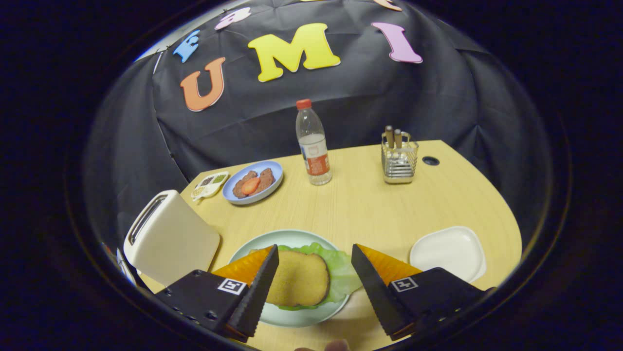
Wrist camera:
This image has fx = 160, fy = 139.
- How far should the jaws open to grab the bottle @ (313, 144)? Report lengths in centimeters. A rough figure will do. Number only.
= 6
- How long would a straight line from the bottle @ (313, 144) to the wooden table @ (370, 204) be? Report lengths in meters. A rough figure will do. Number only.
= 0.20
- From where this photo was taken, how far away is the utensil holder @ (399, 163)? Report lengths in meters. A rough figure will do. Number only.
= 0.33
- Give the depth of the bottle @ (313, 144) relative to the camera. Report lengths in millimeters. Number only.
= 345
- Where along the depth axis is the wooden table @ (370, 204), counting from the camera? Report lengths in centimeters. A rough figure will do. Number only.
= 31
